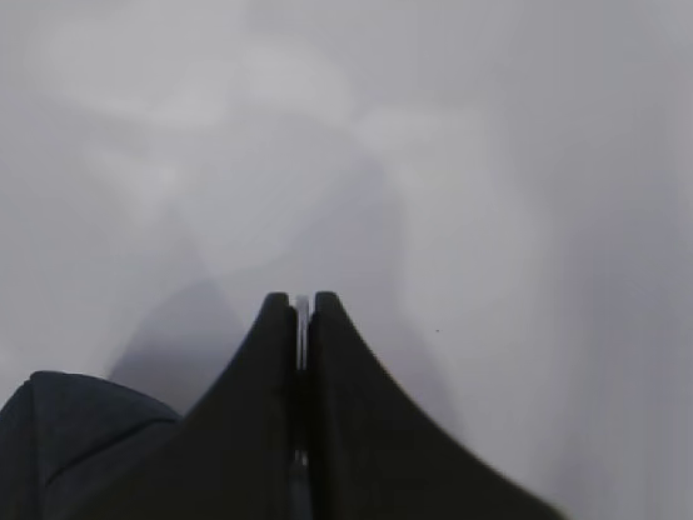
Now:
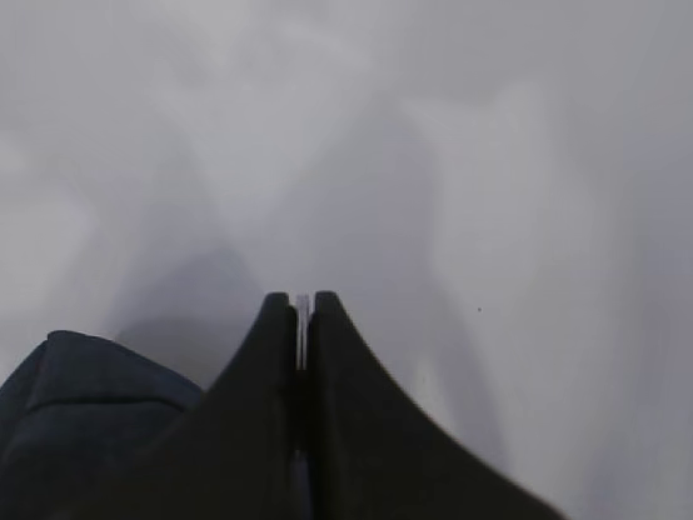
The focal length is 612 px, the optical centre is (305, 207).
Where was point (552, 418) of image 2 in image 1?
[506, 431]
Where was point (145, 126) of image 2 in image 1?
[117, 172]
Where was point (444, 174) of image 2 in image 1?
[398, 207]
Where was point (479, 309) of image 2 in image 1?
[436, 332]
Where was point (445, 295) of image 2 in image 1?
[404, 320]
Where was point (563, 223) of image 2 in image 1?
[508, 248]
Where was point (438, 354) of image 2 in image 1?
[399, 376]
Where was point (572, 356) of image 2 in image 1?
[522, 373]
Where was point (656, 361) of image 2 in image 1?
[597, 374]
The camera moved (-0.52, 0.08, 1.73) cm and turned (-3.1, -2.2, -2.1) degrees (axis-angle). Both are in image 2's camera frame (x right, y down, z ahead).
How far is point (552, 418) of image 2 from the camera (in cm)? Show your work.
Same point in image 1: (506, 431)
Lens distortion: small
Without the rotation = (506, 431) rotated by (3.1, 2.2, 2.1) degrees = (521, 404)
Shift in x = 521 - 552 = -31 px
Pixels from centre = 521 - 305 = 216 px
Depth = (focal length * move right - pixels from centre * move ahead) / shift = (612 * (-0.52) - 216 * 1.73) / (-31) = (-318.24 - 373.68) / (-31) = -691.92 / (-31) = 22.3 cm
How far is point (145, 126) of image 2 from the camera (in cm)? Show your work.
Same point in image 1: (117, 172)
Lens distortion: small
Without the rotation = (117, 172) rotated by (3.1, 2.2, 2.1) degrees = (144, 133)
Shift in y = 133 - 126 = 7 px, too small to triangulate
Depth by eye ~ 27.6 cm
